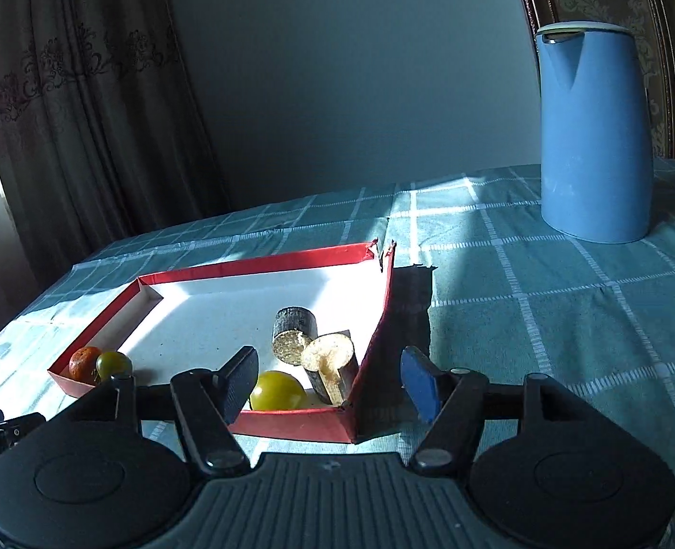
Operator: need distance the tall blue kettle at pixel (x=594, y=137) to the spot at pixel (x=569, y=347)
Answer "none" if you can't see it.
Robot: approximately 8.5 inches
Operator: Give me the depth of the spot at pixel (x=265, y=293).
Robot: approximately 14.4 inches
Operator: The spot at pixel (x=552, y=58) — depth?
Robot: approximately 10.2 inches
Operator: Quick one: depth of the yellow-green tomato at pixel (x=279, y=392)? Answer "none" if you can't see it.
Robot: approximately 8.2 inches
